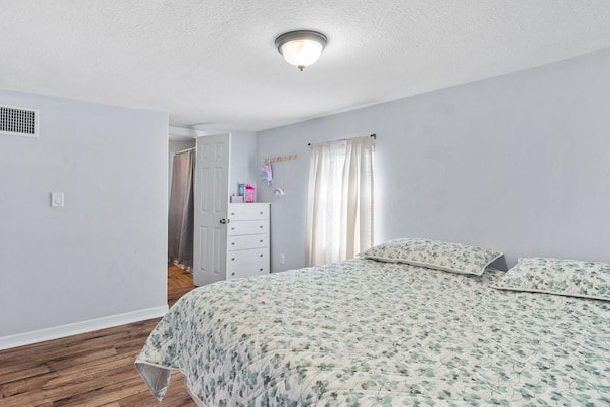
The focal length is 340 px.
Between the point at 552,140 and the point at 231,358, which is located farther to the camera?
the point at 552,140

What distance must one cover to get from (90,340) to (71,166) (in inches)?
60.7

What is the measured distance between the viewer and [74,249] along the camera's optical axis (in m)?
3.10

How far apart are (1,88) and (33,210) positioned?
101cm

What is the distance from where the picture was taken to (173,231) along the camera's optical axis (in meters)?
5.83

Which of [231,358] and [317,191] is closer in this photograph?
[231,358]

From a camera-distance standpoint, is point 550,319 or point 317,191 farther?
point 317,191

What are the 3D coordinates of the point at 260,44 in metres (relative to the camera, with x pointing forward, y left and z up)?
(2.02, 0.26, 0.93)

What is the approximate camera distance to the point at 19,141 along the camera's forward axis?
9.43ft

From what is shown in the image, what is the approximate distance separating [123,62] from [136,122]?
1.26 metres

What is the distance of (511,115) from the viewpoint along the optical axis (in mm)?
2461

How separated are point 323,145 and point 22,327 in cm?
324

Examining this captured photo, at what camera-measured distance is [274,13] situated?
5.47 feet

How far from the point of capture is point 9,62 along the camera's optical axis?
2267 millimetres

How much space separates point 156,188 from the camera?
3531 mm

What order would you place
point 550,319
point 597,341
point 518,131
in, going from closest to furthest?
point 597,341 < point 550,319 < point 518,131

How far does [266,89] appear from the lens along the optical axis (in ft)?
9.43

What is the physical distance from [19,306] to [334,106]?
10.8 ft

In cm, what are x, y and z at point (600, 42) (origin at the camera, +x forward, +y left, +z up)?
(198, -173, 94)

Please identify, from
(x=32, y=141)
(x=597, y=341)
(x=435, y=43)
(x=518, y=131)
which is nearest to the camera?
(x=597, y=341)

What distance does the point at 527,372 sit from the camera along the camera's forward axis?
1.03m

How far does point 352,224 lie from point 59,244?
2.70 m

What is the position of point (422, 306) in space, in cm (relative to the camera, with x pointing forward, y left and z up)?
(165, -58, -50)
